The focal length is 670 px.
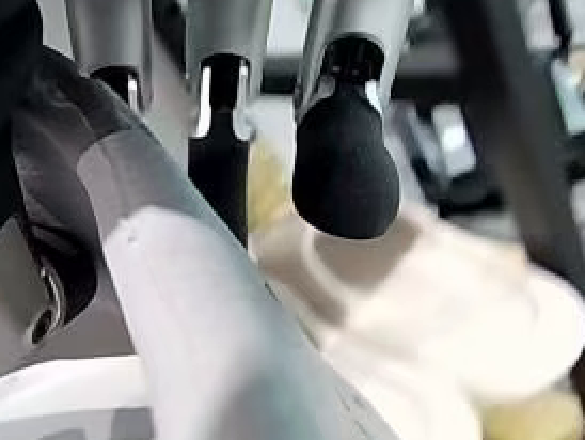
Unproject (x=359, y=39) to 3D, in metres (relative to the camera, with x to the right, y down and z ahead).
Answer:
(0.013, -0.036, 0.138)

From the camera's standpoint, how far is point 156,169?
0.080m

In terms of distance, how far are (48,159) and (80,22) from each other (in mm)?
68

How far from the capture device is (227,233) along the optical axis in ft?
0.243

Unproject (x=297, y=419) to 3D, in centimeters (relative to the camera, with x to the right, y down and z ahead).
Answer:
(0.0, 1.6, 5.5)

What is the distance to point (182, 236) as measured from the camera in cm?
7.0

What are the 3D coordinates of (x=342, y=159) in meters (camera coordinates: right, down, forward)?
(0.010, -0.012, 0.139)

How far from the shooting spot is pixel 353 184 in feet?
0.463

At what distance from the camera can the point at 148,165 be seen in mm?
81

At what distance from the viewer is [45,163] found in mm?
89

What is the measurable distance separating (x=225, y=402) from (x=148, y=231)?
2.3 cm

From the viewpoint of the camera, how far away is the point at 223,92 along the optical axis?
0.160 meters

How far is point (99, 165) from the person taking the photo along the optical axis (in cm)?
8.0

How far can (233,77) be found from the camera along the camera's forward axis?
158 millimetres
